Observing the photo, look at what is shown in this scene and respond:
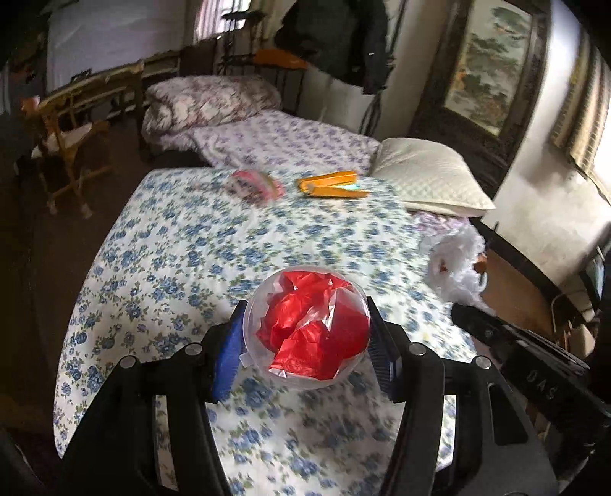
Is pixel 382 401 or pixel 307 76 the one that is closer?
pixel 382 401

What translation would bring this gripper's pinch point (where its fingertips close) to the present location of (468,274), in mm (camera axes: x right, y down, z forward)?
(118, -13, 10)

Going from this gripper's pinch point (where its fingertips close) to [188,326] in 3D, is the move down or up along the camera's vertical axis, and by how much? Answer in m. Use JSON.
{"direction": "down", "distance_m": 0.044}

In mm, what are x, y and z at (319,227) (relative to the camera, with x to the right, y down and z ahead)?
(18, -24, 327)

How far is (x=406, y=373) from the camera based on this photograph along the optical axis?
6.5cm

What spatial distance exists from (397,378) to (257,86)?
158.3 centimetres

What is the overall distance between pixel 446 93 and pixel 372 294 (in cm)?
121.4

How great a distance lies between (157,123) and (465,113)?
1.553 m

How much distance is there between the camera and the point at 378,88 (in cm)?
98.7

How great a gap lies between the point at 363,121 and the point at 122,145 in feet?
6.534

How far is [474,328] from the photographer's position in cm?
11.3

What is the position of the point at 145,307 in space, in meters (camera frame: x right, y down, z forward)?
(-0.167, 0.065, 0.196)

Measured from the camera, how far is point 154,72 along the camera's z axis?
1.976 metres

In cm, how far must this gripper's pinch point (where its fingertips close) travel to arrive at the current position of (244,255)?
15.7

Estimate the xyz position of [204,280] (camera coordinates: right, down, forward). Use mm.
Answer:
(-110, 39, 235)

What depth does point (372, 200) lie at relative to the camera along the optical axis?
0.401 meters

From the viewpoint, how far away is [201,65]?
2.016 meters

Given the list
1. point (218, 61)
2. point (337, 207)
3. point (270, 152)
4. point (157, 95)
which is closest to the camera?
point (337, 207)

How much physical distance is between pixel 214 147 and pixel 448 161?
0.896 m

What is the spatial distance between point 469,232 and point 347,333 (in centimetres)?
12.8

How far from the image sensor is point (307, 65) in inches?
52.04

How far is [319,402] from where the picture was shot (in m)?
0.168

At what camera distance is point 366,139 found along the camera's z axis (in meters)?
1.092

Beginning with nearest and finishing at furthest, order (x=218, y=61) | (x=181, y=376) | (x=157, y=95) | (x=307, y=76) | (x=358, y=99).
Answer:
(x=181, y=376)
(x=157, y=95)
(x=358, y=99)
(x=307, y=76)
(x=218, y=61)

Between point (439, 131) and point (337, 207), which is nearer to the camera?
point (337, 207)

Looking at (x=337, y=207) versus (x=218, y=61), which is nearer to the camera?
(x=337, y=207)

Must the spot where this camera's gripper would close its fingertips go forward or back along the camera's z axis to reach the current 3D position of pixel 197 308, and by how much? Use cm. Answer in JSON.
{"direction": "forward", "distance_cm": 8.1}
